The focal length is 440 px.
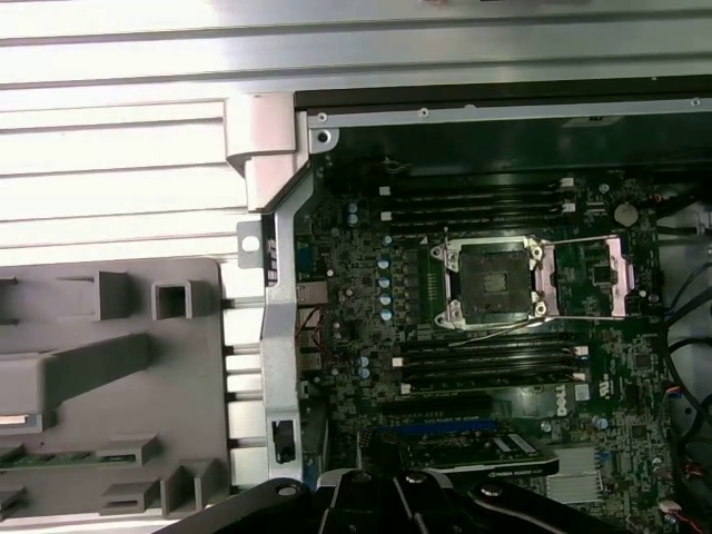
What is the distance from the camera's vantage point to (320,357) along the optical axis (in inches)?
13.58

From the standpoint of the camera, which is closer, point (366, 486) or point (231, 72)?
point (366, 486)

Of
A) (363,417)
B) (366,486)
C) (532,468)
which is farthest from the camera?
(363,417)

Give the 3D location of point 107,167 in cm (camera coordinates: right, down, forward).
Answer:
(-21.4, -9.2, 37.9)

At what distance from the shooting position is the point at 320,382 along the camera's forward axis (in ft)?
1.17

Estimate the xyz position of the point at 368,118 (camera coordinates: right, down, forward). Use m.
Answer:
(0.007, -0.075, 0.214)

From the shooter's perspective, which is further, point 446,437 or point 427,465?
point 446,437

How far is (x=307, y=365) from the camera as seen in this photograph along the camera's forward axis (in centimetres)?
34.2

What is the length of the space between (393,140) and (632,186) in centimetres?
24.3

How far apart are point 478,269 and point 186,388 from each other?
0.866 ft

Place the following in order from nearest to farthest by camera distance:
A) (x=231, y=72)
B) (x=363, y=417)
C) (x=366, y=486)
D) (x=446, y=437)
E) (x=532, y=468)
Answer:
(x=366, y=486) < (x=532, y=468) < (x=446, y=437) < (x=363, y=417) < (x=231, y=72)

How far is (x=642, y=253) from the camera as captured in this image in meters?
0.37

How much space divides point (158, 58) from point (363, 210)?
0.23 m

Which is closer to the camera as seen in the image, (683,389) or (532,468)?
(532,468)

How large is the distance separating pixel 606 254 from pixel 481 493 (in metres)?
0.33

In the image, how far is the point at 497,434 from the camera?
33.4cm

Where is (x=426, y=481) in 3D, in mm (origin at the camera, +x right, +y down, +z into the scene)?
(18, 51, 108)

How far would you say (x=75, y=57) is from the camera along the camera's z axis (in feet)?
1.25

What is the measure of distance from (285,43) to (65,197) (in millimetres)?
233

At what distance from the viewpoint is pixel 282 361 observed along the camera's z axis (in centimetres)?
20.9

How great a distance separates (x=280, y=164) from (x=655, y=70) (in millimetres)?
368

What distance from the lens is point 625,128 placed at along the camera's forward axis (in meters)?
0.24

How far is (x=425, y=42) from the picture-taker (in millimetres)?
385
